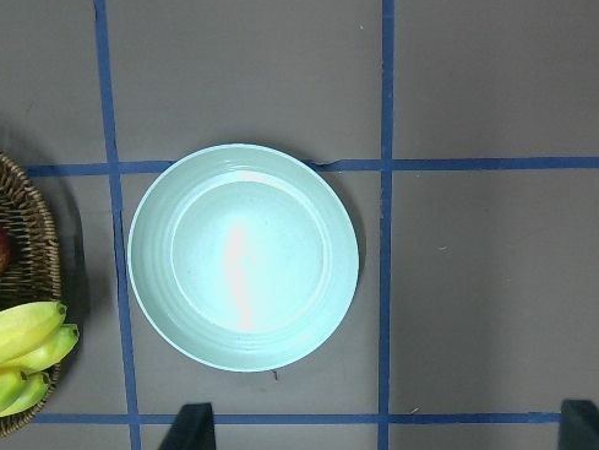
<question>Would a ruler show the plate as wider than 18 inches? (Y/N)</question>
<answer>N</answer>
